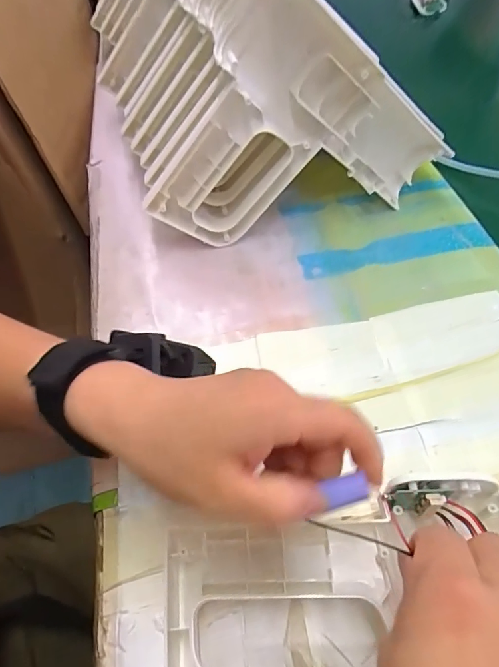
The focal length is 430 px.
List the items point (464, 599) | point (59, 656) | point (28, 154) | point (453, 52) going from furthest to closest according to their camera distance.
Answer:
1. point (453, 52)
2. point (28, 154)
3. point (59, 656)
4. point (464, 599)

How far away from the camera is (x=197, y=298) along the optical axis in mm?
363

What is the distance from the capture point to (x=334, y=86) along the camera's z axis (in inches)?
13.53

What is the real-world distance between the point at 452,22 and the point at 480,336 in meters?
1.636

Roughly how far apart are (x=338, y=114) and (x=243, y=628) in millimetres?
368

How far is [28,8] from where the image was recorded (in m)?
0.627

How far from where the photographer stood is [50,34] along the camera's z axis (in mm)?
671

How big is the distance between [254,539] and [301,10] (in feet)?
1.067

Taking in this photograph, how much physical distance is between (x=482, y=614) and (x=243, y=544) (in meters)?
0.129

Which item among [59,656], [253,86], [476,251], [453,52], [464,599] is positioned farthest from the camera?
[453,52]

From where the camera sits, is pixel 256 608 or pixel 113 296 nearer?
pixel 256 608

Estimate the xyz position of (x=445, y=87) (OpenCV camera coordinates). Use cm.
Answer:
(73.5, -90.6, 170.5)

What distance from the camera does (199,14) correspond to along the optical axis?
36.7 centimetres

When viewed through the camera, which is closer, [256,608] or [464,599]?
[464,599]

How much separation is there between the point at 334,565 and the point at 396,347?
161 mm

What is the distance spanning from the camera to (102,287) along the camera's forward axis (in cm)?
38.0

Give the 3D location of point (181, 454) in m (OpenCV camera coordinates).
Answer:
(-0.027, 0.049, 0.167)

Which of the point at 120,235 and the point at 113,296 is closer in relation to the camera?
the point at 113,296

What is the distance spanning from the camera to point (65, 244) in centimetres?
53.8

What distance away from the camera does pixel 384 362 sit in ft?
1.012

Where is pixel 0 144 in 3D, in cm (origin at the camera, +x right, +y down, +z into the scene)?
(-24.7, -18.4, 45.1)

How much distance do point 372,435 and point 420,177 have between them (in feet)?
1.125

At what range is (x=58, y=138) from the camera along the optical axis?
1.631 ft
